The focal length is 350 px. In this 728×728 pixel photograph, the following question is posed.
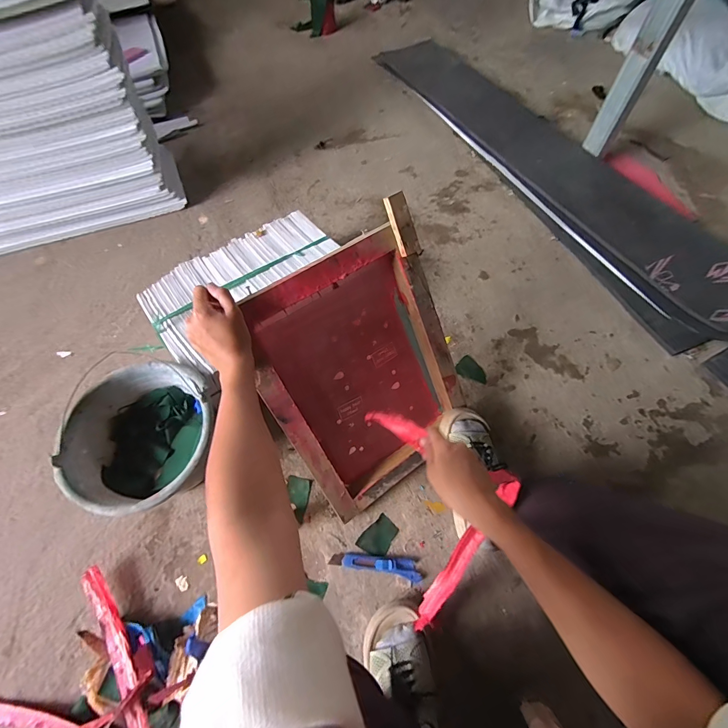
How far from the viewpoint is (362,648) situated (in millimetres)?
546

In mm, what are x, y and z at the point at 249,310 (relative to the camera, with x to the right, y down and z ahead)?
(-159, -74, 483)

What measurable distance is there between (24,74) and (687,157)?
5.780 ft

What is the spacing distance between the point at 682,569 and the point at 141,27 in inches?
89.29

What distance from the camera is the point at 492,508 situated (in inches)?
13.48

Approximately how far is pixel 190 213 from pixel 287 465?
2.716 feet

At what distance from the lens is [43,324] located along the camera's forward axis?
0.862m

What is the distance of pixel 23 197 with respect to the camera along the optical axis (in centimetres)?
92.8

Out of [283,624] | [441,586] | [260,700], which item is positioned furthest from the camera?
[441,586]

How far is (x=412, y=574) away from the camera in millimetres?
588

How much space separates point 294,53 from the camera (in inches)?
62.15

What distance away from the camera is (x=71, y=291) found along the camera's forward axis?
912 mm

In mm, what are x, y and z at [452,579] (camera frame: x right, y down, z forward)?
(134, 325, 525)

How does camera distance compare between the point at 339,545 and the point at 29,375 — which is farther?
the point at 29,375

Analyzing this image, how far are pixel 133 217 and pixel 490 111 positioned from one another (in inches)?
47.90

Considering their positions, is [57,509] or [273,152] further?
[273,152]

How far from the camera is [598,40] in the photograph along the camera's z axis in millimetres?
1530

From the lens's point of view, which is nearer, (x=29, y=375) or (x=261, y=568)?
(x=261, y=568)

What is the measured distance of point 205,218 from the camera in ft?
3.389

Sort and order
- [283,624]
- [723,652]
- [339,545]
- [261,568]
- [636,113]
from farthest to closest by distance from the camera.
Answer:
[636,113], [339,545], [723,652], [261,568], [283,624]

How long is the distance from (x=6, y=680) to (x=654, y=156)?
1.961 metres

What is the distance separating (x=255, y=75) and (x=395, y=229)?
5.009 feet

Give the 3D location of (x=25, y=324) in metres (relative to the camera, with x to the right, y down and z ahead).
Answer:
(-0.839, -0.099, 0.860)
